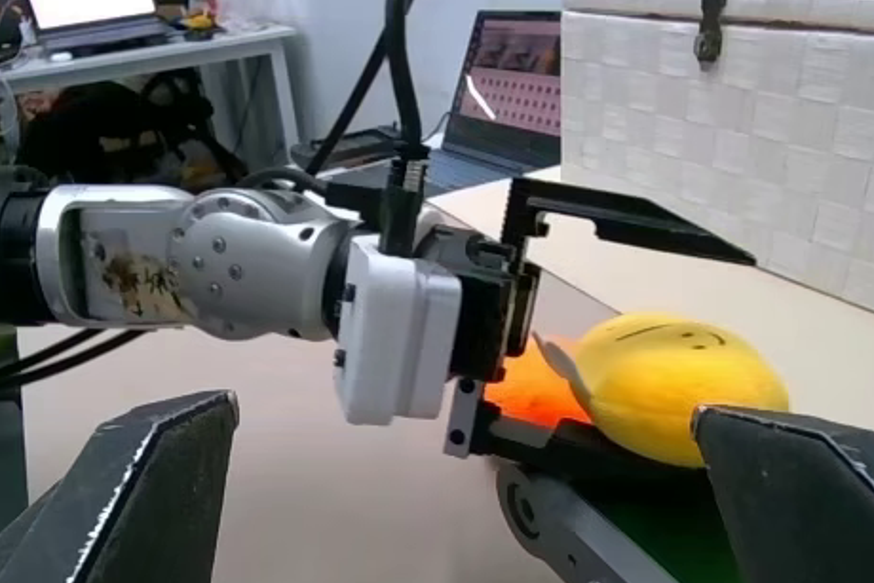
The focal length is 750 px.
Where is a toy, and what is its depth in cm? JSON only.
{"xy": [641, 371], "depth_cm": 25.5}
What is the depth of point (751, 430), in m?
0.09
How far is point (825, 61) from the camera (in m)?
0.45
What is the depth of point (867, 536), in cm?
6.8
